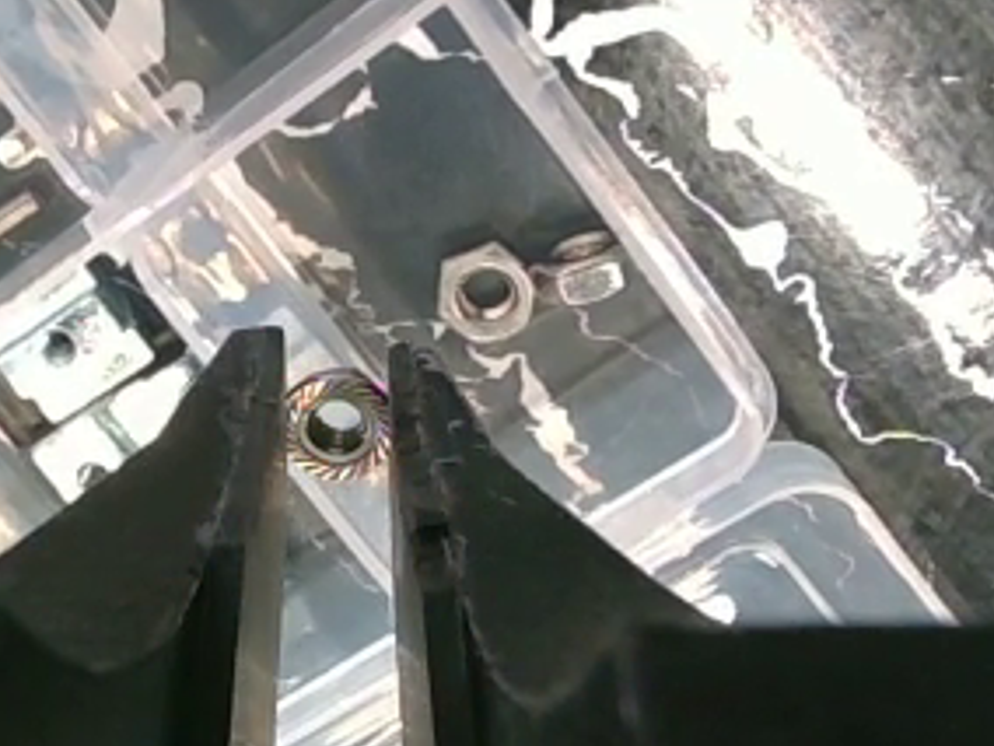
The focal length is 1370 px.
[INFO] width (the nut at 484,292): 1.3 cm.
